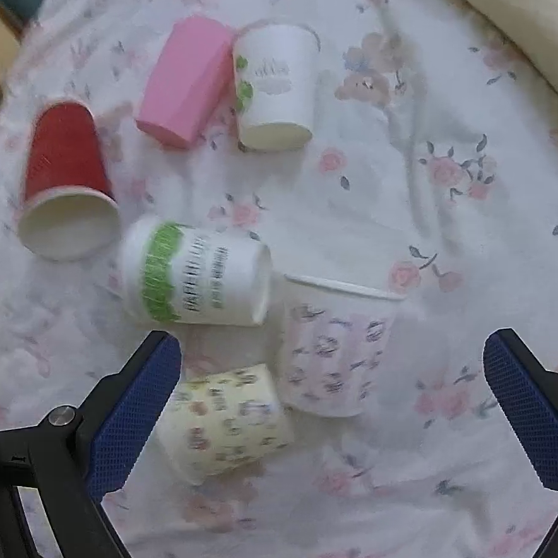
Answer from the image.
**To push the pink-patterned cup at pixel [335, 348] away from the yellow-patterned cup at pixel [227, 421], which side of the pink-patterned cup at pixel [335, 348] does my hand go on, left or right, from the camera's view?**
left

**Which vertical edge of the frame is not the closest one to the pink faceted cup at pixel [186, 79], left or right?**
right

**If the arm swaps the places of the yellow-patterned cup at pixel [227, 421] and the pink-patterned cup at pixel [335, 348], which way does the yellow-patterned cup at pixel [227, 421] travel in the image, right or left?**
right

